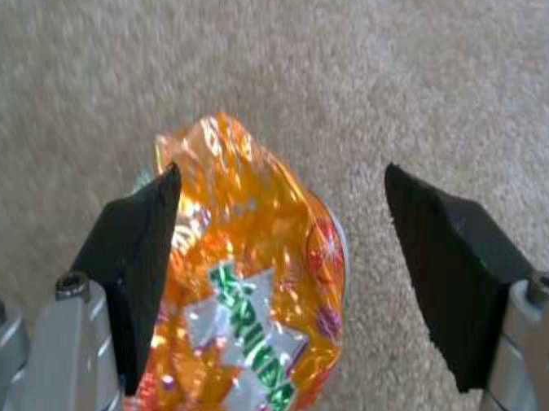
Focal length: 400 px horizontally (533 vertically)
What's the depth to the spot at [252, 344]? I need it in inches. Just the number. 5.6
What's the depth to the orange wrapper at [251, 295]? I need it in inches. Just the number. 5.8
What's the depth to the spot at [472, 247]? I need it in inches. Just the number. 3.6
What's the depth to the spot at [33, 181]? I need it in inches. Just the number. 6.6
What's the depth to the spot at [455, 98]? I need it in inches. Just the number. 10.7
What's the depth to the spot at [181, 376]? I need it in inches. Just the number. 5.3
